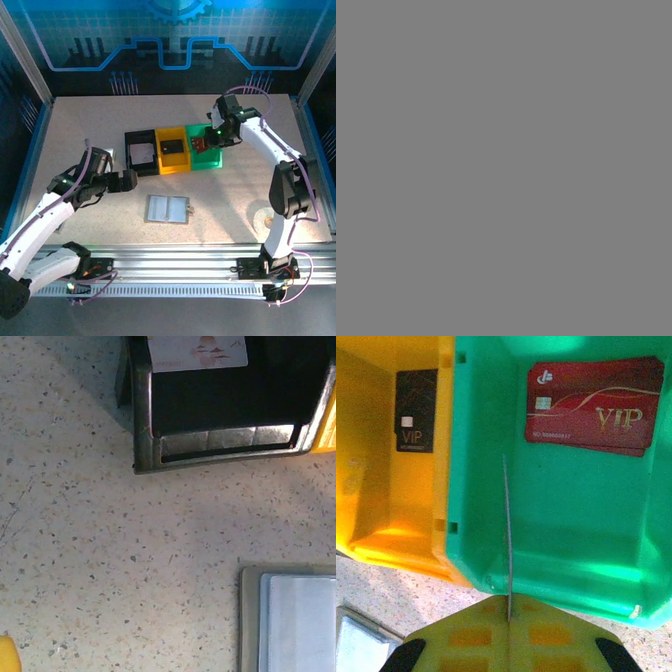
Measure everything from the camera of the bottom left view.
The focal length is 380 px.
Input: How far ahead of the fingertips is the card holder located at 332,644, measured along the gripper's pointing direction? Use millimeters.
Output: 136 millimeters
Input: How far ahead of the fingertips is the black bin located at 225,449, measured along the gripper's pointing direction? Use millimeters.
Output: 164 millimeters
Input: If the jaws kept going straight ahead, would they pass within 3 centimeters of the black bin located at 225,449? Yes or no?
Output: Yes
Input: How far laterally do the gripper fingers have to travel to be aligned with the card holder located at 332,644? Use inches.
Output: Right by 3.6 inches
